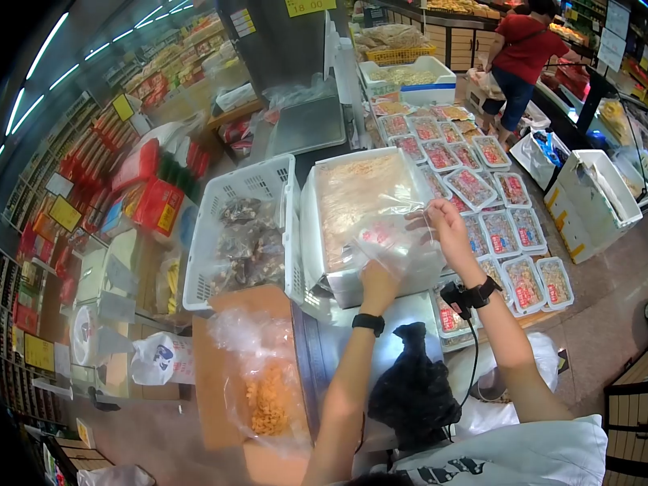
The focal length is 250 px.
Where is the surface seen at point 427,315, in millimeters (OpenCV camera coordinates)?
(271, 193, 603)

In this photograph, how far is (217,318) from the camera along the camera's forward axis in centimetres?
51.4

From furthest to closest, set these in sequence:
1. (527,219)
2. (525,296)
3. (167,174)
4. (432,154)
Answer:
(167,174), (432,154), (527,219), (525,296)

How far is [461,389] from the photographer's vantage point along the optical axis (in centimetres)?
51.7

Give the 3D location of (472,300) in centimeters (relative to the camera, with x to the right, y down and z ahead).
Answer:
(23.1, 9.0, 33.4)

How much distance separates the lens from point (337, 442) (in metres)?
0.254

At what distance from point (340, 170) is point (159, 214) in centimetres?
128.1

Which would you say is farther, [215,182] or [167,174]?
[167,174]

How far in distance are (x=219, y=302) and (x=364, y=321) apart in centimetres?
33.5

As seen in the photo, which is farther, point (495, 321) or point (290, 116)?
point (290, 116)

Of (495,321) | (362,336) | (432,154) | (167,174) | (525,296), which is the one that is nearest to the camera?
(495,321)

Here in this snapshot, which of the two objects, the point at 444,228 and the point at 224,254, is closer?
the point at 444,228

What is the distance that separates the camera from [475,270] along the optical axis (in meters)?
0.324

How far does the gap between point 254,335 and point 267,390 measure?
0.706 feet

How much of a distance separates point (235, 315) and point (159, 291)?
1294 millimetres

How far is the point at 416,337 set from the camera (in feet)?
1.761

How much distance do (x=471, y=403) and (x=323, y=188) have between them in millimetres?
768

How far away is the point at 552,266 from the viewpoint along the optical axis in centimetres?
54.0

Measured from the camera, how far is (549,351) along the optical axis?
0.465 metres

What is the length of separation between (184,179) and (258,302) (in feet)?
6.140

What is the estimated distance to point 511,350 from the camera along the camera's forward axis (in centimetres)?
27.7

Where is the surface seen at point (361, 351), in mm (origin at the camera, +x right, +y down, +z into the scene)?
(57, 175, 373)

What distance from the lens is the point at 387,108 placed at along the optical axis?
1020mm
